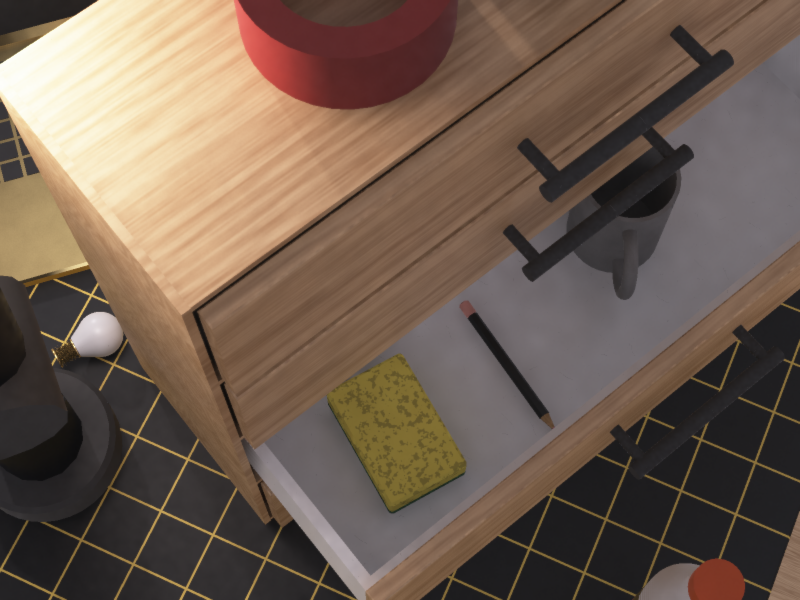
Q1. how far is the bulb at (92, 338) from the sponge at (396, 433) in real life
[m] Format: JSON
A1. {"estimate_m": 0.279}

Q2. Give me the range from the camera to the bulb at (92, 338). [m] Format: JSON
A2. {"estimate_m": 1.094}

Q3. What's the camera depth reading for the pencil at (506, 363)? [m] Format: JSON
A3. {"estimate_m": 0.989}

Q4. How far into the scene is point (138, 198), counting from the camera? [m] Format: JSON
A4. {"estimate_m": 0.679}

